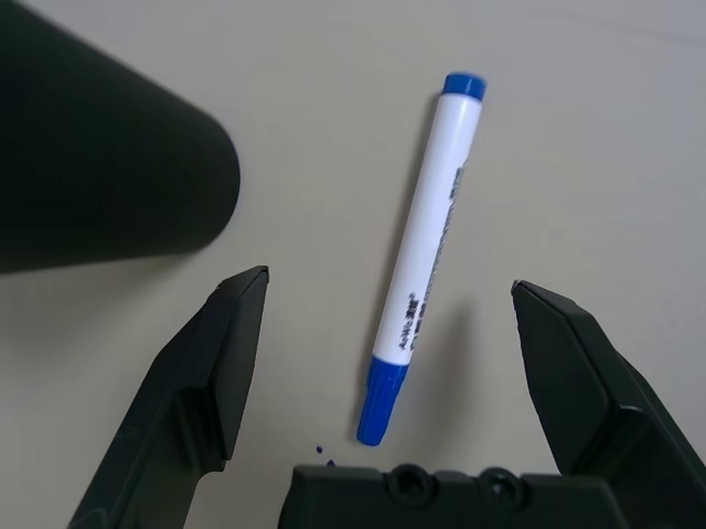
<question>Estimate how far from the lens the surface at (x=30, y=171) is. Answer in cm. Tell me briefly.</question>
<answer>The surface at (x=30, y=171) is at a depth of 8.9 centimeters.</answer>
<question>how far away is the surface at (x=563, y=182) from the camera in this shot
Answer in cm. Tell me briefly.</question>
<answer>Along the camera's viewing axis, the surface at (x=563, y=182) is 14.3 centimeters out.</answer>
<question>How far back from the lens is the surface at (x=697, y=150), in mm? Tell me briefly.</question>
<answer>The camera is separated from the surface at (x=697, y=150) by 133 millimeters.</answer>
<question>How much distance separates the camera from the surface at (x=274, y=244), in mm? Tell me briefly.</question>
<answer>The surface at (x=274, y=244) has a depth from the camera of 173 millimeters.</answer>
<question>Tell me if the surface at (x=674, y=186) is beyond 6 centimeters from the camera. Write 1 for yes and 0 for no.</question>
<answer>1</answer>
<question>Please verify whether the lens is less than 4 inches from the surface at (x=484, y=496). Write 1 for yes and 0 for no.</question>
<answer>1</answer>
